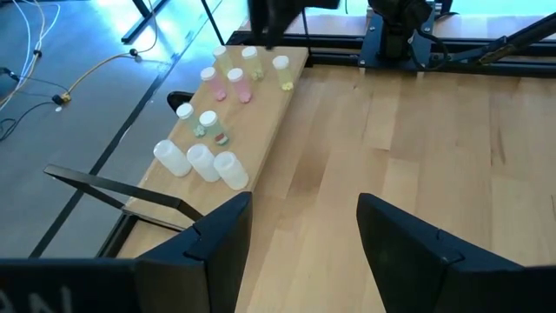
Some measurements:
Distance (the surface at (116, 135), the surface at (165, 234)) (m): 1.8
direct distance the surface at (139, 126)–the surface at (269, 223) (m): 1.8
camera depth of the surface at (116, 135) (m): 1.9
camera range to the surface at (118, 60) (m): 2.4
